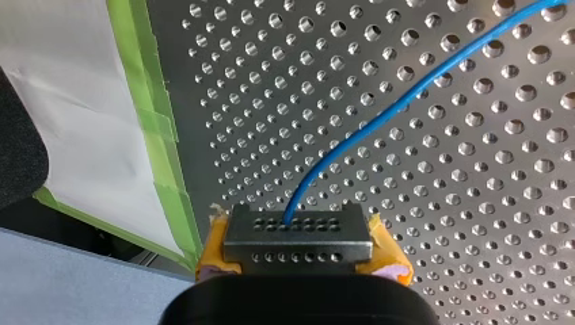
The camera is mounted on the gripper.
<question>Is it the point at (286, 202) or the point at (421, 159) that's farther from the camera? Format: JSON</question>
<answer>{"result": "point at (286, 202)"}</answer>
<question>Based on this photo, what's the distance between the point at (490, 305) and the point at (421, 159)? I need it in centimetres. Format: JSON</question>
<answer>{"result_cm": 13.5}</answer>
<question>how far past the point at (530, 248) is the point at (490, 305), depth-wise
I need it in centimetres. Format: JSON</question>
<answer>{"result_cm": 4.6}</answer>
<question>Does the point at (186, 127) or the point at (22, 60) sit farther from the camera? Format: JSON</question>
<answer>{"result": "point at (22, 60)"}</answer>
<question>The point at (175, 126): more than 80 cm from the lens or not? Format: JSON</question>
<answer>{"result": false}</answer>
